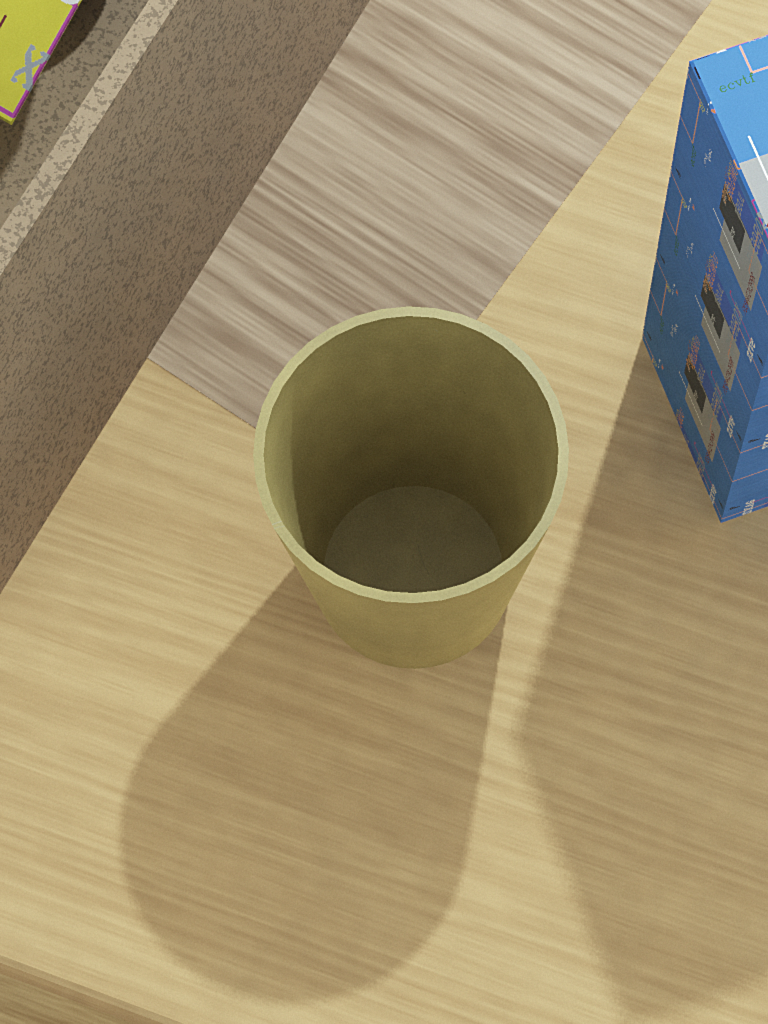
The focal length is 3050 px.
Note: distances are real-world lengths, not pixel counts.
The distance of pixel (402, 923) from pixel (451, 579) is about 11.2 centimetres.
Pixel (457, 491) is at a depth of 98.8 centimetres.
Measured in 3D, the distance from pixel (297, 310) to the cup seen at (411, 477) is 7.4 centimetres.
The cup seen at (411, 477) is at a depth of 98.7 centimetres.
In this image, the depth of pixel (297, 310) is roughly 101.7 centimetres.
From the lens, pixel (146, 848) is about 95.9 centimetres away.
